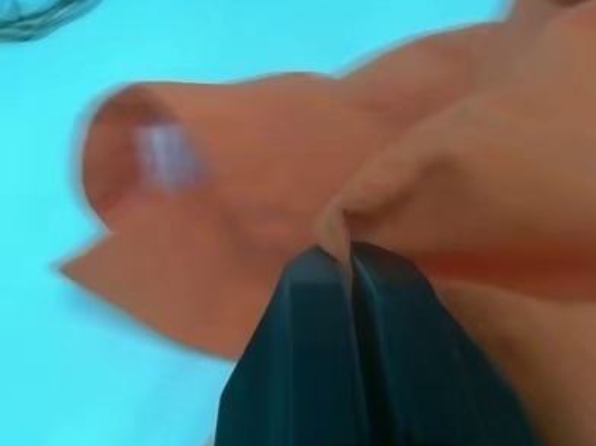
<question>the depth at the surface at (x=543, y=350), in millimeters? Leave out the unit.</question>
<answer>79</answer>
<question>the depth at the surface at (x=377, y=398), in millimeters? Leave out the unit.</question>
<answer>67</answer>
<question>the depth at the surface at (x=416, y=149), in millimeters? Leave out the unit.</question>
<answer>92</answer>
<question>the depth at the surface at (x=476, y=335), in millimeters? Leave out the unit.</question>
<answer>85</answer>
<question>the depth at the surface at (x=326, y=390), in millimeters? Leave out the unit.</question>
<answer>64</answer>
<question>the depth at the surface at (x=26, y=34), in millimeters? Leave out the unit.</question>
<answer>408</answer>
